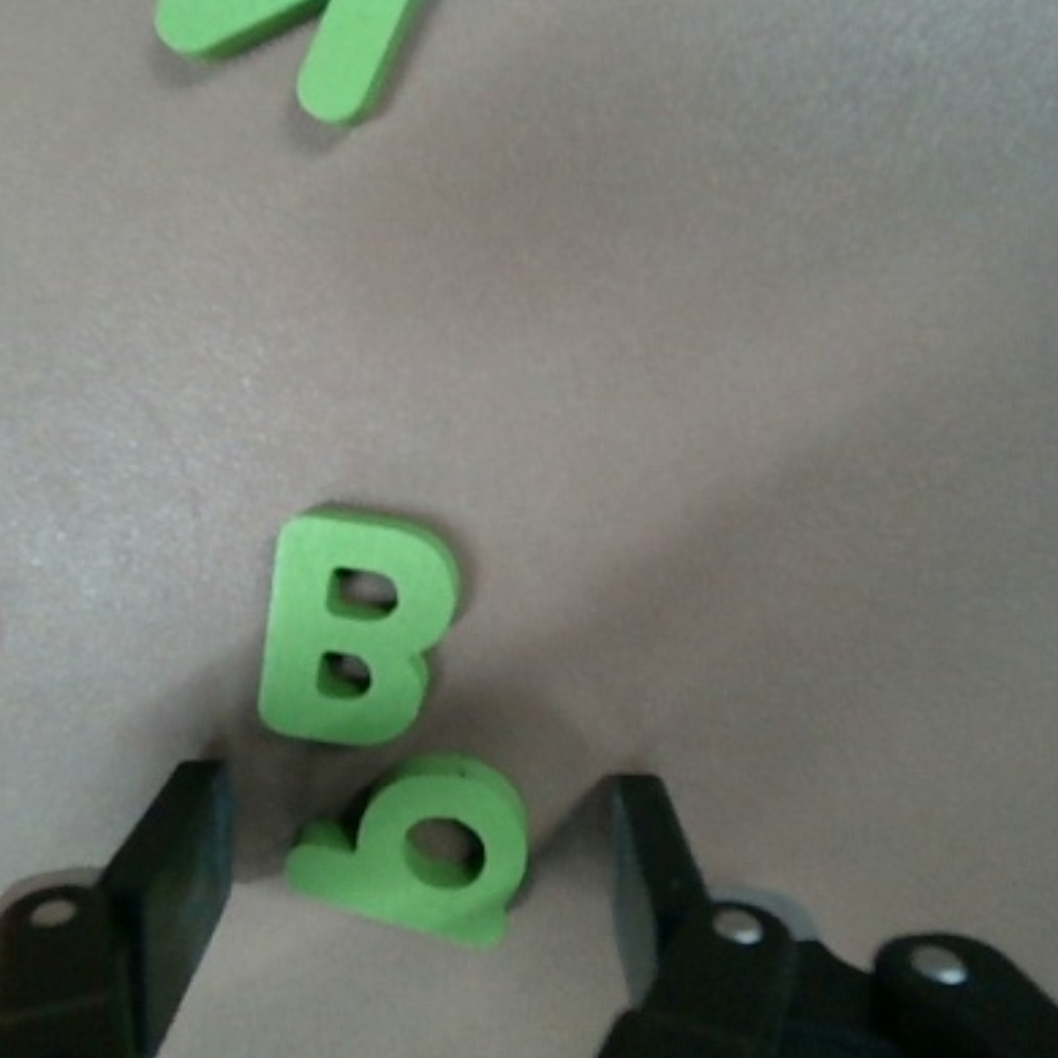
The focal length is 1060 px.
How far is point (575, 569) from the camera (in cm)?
14.9
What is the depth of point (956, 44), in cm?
13.9
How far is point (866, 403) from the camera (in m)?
0.145
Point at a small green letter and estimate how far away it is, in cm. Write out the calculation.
Pixel: (379, 874)
Edge pixels: (388, 920), (443, 755)
Span in pixels = sqrt((443 - 388)^2 + (920 - 755)^2) = 174 px
Actual span ≈ 2.5 cm
Depth = focal length * actual span / span in pixels = 1060 * 2.5 / 174 = 15.2 cm
